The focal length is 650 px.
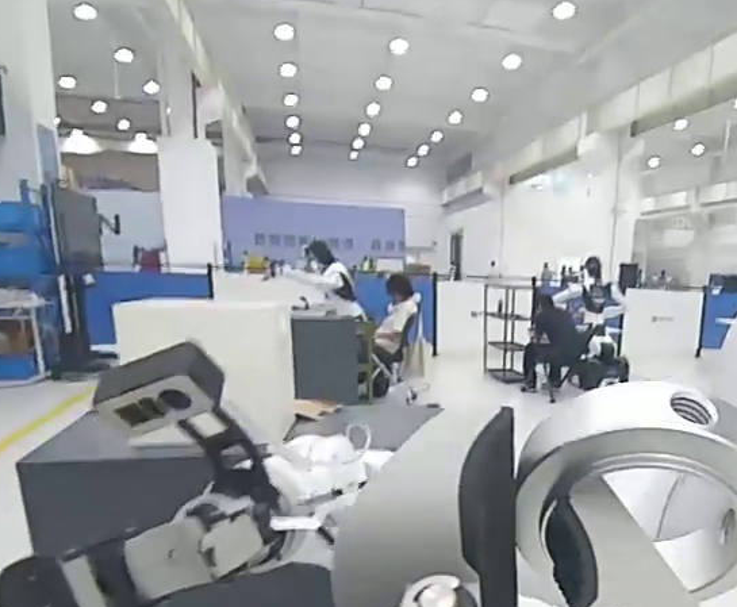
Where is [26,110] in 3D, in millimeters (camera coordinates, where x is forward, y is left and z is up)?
(6274, 2664, 1474)

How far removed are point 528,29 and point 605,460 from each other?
29.100 ft

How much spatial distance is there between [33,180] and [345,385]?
3837mm

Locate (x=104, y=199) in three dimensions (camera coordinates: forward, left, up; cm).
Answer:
(829.6, 281.0, 106.3)

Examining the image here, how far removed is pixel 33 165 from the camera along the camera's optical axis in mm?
6360

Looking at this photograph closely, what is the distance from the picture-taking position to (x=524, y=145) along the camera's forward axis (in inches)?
316.89

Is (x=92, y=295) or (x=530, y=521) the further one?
(x=92, y=295)

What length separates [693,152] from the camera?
7593mm

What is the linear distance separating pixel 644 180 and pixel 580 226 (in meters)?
1.107

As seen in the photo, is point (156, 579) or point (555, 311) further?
point (555, 311)

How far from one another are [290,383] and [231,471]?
37.85 inches

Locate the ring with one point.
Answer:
[653, 483]

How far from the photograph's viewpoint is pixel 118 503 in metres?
1.122

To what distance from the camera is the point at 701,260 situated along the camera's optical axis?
23.955 feet

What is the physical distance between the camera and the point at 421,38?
8377 mm

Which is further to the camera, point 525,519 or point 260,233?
point 260,233

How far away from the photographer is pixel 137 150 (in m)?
8.519

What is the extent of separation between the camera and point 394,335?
16.782 ft
